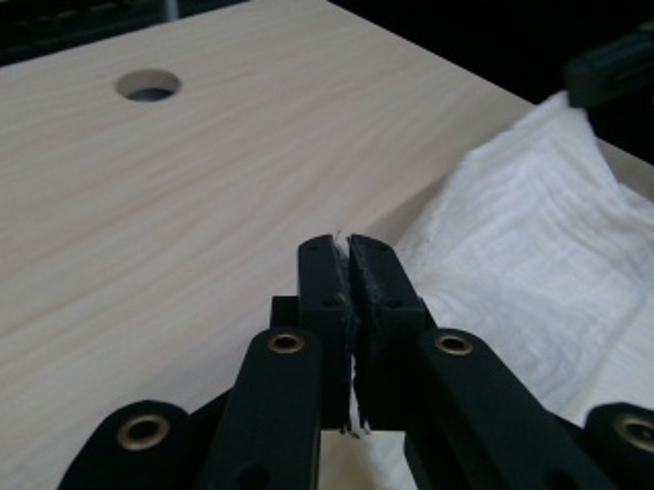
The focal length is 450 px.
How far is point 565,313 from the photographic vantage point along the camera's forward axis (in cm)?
23.8

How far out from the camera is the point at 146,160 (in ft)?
0.934

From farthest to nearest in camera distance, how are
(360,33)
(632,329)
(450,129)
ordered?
1. (360,33)
2. (450,129)
3. (632,329)

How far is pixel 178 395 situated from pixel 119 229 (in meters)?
0.106

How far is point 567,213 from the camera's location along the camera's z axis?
0.256m

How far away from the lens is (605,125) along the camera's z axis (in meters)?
0.405

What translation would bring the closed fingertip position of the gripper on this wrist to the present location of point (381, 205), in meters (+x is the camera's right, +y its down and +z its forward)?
(0.031, -0.033, 0.175)

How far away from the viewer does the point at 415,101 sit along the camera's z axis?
38.0cm

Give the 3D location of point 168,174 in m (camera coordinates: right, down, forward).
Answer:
(-0.102, -0.045, 0.279)

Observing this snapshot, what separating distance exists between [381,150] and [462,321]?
0.161 m

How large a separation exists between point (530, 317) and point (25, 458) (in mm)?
233

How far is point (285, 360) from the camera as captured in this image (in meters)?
0.068

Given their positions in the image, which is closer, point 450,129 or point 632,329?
point 632,329

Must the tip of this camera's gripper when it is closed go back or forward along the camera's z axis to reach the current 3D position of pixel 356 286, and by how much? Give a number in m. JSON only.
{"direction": "back", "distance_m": 0.020}

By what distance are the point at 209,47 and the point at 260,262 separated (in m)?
0.248

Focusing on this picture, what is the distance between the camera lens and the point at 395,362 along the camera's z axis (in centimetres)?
8.0

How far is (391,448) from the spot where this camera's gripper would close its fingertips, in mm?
101

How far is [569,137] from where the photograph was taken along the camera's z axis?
10.19 inches

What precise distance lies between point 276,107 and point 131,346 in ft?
0.713

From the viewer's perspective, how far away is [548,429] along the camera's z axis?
0.183 ft

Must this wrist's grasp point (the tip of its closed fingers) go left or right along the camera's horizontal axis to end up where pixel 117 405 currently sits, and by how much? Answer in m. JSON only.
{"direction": "left", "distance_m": 0.093}

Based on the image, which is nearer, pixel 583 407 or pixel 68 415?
pixel 68 415

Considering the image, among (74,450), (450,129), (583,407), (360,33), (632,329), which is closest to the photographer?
(74,450)

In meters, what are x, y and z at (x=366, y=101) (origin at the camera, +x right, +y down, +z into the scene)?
(0.032, -0.119, 0.368)

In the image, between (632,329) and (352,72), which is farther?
(352,72)

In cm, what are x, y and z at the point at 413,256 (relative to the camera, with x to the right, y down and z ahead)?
(4.2, 0.5, 22.1)

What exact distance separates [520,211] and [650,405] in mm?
113
